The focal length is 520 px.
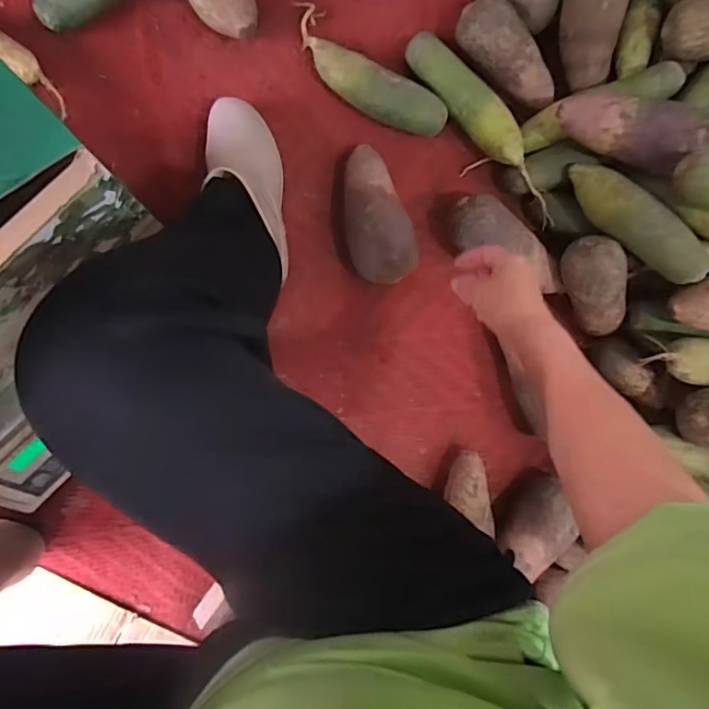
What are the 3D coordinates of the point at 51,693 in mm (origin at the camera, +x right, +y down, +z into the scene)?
(-244, 270, 433)

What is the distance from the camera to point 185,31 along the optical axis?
0.632 metres

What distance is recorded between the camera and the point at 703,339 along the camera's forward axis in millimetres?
647

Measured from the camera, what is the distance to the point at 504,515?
731 millimetres

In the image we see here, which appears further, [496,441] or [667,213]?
[496,441]

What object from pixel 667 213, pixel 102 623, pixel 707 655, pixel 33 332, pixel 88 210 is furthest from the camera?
pixel 102 623

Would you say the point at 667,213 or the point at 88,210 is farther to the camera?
the point at 667,213

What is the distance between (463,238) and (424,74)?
0.226 m

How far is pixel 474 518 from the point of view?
0.675m

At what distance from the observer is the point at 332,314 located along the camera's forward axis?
0.689m

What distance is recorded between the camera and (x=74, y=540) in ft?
2.142

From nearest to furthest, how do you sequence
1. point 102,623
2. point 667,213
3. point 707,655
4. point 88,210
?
1. point 707,655
2. point 88,210
3. point 667,213
4. point 102,623

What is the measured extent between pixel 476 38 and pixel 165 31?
0.393 meters

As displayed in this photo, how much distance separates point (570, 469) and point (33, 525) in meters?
0.598

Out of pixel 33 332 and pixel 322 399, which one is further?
pixel 322 399

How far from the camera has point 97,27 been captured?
1.979 feet

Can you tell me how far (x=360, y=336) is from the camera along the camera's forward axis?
70.3 cm

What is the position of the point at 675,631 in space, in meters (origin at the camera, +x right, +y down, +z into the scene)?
(0.136, 0.116, 0.235)

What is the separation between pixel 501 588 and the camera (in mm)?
399

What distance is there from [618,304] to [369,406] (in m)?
0.342

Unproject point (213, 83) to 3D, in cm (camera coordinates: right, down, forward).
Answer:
(-18.4, -35.5, 65.2)

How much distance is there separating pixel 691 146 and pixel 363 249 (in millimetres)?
384

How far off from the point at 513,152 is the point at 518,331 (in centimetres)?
32.8
